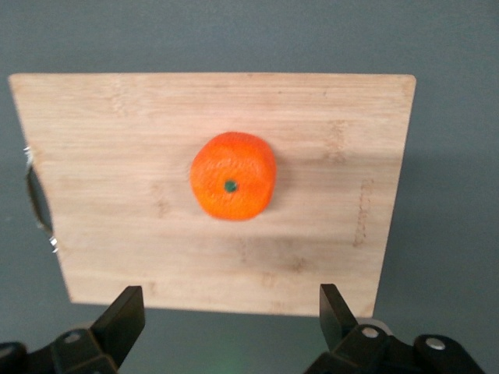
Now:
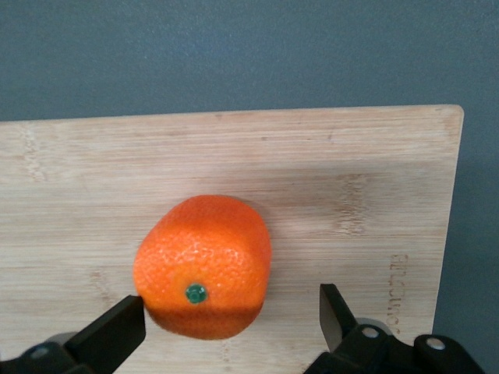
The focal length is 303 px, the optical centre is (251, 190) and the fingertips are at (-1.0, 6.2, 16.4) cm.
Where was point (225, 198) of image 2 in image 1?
[251, 132]
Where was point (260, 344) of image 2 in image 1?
[268, 242]
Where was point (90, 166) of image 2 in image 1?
[157, 107]
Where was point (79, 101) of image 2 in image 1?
[150, 60]
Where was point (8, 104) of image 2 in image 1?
[99, 61]
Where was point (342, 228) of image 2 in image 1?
[329, 158]
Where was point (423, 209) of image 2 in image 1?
[385, 147]
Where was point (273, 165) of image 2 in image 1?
[285, 111]
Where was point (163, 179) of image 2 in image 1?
[208, 118]
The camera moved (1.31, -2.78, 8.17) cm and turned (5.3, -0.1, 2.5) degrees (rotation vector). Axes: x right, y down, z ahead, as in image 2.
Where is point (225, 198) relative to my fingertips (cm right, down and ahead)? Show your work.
Same point in image 1: (251, 132)
Lens distortion: small
Without the rotation = (251, 132) rotated by (-5.3, 0.1, -2.5) degrees = (250, 161)
Parallax in y = 161 - 198 = -37 px
Pixels from centre = 161 - 190 = -29 px
Depth = (focal length × move down - pixels from centre × move ahead) / parallax = (303 × (-2.78) - (-29) × 8.17) / (-37) = (-842.34 - (-236.93)) / (-37) = -605.41 / (-37) = 16.4 cm
Right of the camera = (x - centre x) × depth / focal length = (225 - 251) × 16.4 / 303 = -1.4 cm
Down from the camera = (y - centre y) × depth / focal length = (198 - 190) × 16.4 / 303 = 0.4 cm
From the fingertips = (right, down, depth) - fingertips = (-1.4, 0.4, 16.4) - (-1.0, 6.2, 16.4) = (-0.4, -5.8, 0.0) cm
Between the fingers? no
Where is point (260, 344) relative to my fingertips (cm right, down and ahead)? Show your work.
Same point in image 1: (268, 242)
Lens distortion: small
Without the rotation = (268, 242) rotated by (-5.3, 0.1, -2.5) degrees = (272, 271)
Parallax in y = 271 - 344 = -73 px
Pixels from centre = 271 - 190 = 81 px
Depth = (focal length × move down - pixels from centre × move ahead) / parallax = (303 × (-2.78) - 81 × 8.17) / (-73) = (-842.34 - 661.77) / (-73) = -1504.11 / (-73) = 20.6 cm
Right of the camera = (x - centre x) × depth / focal length = (260 - 251) × 20.6 / 303 = 0.6 cm
Down from the camera = (y - centre y) × depth / focal length = (344 - 190) × 20.6 / 303 = 10.5 cm
From the fingertips = (right, down, depth) - fingertips = (0.6, 10.5, 20.6) - (-1.0, 6.2, 16.4) = (1.6, 4.3, 4.2) cm
Between the fingers? no
